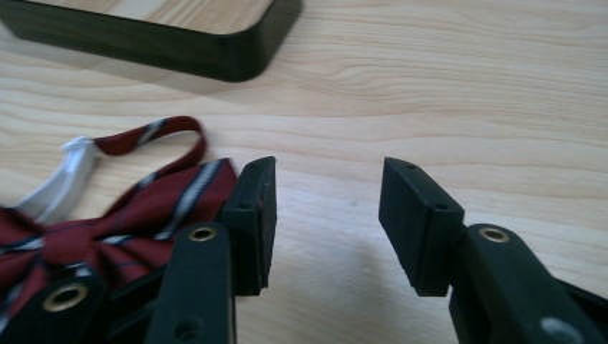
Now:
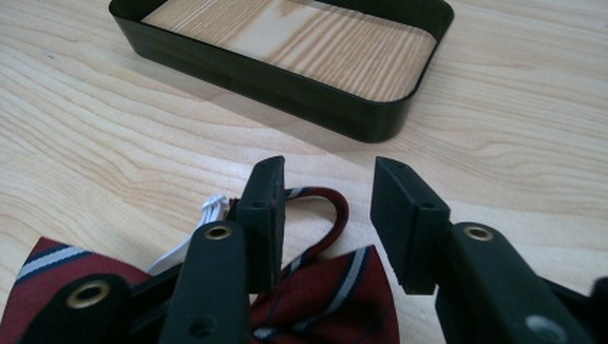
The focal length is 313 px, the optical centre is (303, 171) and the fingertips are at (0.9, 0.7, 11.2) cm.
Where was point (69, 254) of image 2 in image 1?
out of view
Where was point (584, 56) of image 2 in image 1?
out of view
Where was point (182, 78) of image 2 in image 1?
[61, 52]
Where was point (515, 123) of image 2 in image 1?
[369, 50]
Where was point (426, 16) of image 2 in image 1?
out of view
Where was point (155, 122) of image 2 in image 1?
[31, 93]
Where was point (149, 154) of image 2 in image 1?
[25, 121]
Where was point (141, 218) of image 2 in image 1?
[12, 177]
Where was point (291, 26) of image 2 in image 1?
out of view
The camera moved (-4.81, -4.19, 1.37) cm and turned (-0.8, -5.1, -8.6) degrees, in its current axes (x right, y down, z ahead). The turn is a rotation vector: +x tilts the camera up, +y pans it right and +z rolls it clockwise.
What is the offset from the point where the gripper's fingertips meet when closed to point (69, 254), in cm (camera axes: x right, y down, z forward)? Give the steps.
Match in image 1: out of view, so can't triangulate
Depth by eye ≈ 13.4 cm
Right of the camera = (x − centre x) × depth ÷ focal length = (69 − 303) × 13.4 ÷ 313 = -10.0 cm
Down from the camera = (y − centre y) × depth ÷ focal length = (254 − 171) × 13.4 ÷ 313 = 3.6 cm
From the fingertips = (right, down, depth) − fingertips = (-10.0, 3.6, 13.4) − (0.9, 0.7, 11.2) = (-10.9, 2.9, 2.2) cm
Between the fingers? no
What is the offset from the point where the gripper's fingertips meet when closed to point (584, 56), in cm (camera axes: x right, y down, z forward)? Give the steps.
Match in image 1: out of view, so can't triangulate
Depth by eye ≈ 19.3 cm
Right of the camera ≈ 17.5 cm
Down from the camera ≈ -7.2 cm
From the fingertips = (right, down, depth) − fingertips = (17.5, -7.2, 19.3) − (0.9, 0.7, 11.2) = (16.6, -7.9, 8.1) cm
Between the fingers? no
